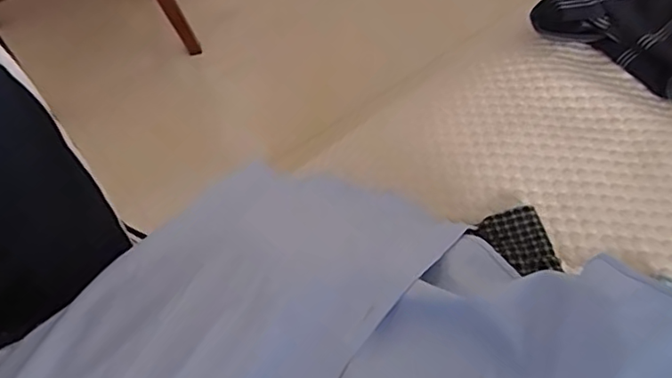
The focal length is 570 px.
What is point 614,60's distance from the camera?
2.418 ft

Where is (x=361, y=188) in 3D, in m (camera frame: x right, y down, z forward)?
(0.030, -0.001, 0.654)

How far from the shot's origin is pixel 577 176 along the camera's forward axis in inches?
25.15

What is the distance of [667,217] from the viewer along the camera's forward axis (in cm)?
60.3

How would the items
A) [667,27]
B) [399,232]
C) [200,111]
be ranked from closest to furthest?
1. [399,232]
2. [667,27]
3. [200,111]

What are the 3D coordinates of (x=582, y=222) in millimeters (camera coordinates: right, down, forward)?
(271, 37, 610)

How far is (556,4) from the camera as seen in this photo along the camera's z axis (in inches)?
28.38

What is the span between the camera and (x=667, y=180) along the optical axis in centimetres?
62.8

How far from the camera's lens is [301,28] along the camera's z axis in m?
1.71

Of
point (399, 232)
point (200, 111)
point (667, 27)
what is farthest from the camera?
point (200, 111)

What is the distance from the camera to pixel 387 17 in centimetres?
157.2

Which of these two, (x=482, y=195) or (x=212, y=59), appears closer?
(x=482, y=195)

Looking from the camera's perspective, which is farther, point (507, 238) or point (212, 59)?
point (212, 59)

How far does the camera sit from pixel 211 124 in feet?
5.69

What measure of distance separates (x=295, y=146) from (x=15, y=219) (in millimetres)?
1207

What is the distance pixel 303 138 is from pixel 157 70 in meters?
0.48

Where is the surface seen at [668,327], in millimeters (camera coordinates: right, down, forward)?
(247, 103, 409)

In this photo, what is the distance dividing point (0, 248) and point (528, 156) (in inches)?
21.17

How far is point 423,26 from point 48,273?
1195mm

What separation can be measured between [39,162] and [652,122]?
67.0 cm

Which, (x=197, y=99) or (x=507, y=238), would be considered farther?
(x=197, y=99)

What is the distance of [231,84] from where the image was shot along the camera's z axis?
1764 mm

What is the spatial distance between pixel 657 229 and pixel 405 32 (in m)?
1.08
